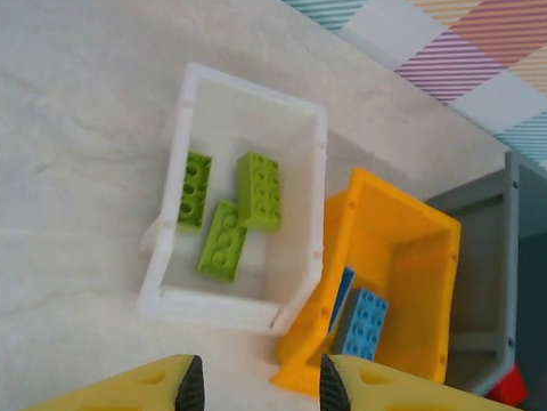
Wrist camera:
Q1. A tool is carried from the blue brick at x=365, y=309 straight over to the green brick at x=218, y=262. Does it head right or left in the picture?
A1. left

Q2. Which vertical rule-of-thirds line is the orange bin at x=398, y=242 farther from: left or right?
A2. left

